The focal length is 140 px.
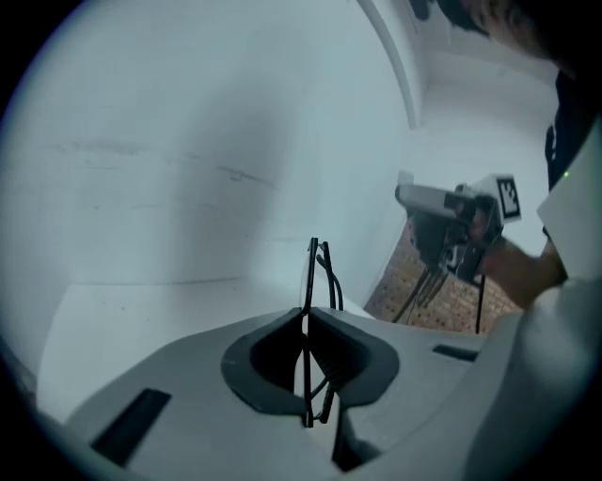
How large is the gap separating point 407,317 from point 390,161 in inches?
58.21

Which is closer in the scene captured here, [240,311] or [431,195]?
[431,195]

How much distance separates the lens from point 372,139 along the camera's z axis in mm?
596

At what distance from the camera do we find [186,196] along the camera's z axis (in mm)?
237

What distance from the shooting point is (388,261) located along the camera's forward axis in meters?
1.42

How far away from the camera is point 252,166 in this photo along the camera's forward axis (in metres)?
0.31

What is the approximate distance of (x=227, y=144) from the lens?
0.804 feet

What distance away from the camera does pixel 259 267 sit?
0.45 metres

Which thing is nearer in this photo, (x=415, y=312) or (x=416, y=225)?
(x=416, y=225)

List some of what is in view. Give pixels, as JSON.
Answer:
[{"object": "glasses", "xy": [311, 273]}]

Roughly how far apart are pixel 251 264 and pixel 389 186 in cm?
119.1

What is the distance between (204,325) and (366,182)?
89.2 cm

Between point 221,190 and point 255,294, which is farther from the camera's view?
point 255,294

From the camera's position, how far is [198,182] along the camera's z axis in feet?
0.79

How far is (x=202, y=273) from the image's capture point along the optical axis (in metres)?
0.32

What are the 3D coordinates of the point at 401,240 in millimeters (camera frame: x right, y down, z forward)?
(1069, 12, 1354)

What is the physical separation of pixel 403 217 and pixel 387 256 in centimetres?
45.8

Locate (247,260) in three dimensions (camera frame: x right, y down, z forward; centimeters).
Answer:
(-16.4, 6.6, 41.0)
